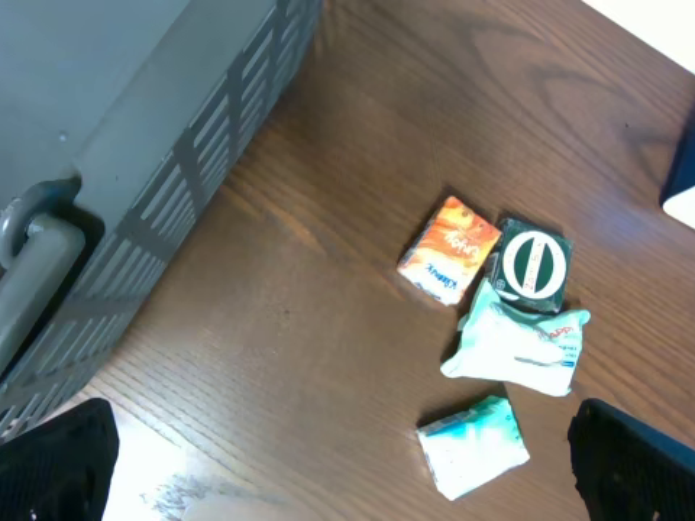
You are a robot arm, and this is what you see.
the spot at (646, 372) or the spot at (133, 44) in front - the spot at (133, 44)
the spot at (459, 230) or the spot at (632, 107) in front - the spot at (459, 230)
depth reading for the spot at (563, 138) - 43.9 centimetres
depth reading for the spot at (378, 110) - 40.8 centimetres
